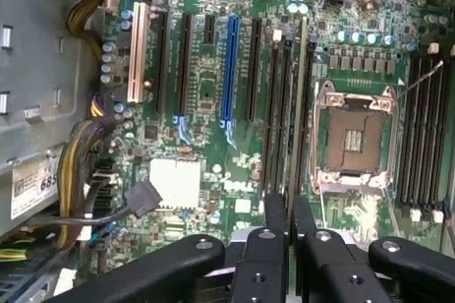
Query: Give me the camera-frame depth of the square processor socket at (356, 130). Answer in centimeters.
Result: 34.7 cm, roughly.
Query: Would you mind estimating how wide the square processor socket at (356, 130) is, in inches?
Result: Looks like 1.9 in.
